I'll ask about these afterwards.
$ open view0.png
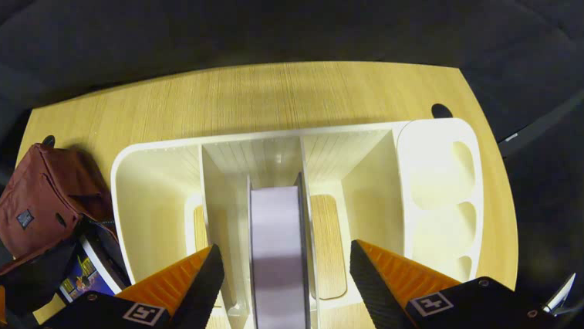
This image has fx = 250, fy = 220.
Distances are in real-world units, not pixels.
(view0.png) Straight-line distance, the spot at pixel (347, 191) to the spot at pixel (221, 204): 18.3 centimetres.
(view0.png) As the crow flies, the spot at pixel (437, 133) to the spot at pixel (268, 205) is 18.8 centimetres.
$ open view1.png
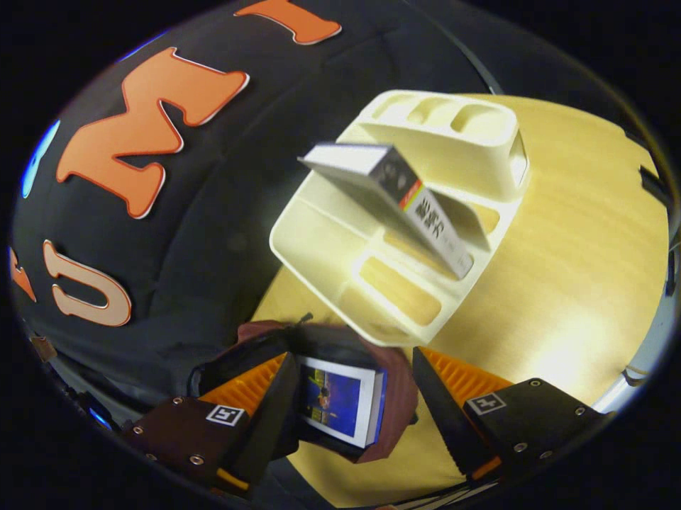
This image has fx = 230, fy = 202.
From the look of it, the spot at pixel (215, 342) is 58.2 centimetres from the camera.
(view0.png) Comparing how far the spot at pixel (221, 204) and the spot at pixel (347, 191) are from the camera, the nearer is the spot at pixel (221, 204).
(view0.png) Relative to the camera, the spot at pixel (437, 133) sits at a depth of 21.3 centimetres.
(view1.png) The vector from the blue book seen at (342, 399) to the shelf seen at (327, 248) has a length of 28.3 centimetres.
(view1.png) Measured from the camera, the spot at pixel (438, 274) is 32.9 centimetres away.
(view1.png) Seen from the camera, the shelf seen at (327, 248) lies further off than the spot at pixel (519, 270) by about 12.2 centimetres.
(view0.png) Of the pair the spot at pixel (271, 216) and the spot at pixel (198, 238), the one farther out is the spot at pixel (198, 238).
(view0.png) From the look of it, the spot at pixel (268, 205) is 12.5 centimetres from the camera.
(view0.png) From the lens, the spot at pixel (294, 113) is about 41.0 centimetres away.
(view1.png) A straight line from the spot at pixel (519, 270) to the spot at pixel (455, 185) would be 19.0 centimetres long.
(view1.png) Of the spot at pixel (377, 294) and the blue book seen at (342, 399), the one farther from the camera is the spot at pixel (377, 294).
